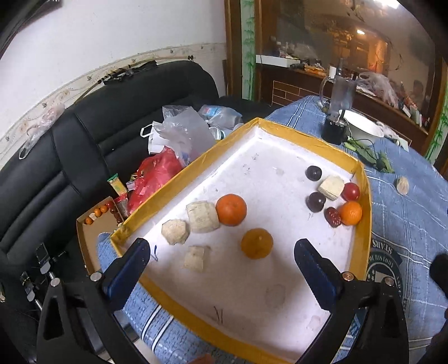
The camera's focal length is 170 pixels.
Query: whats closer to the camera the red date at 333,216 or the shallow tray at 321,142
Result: red date
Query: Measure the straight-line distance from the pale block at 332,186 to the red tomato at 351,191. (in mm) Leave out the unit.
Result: 40
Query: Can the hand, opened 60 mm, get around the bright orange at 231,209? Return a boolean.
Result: True
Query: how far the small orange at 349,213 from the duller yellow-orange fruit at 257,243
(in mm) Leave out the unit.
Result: 137
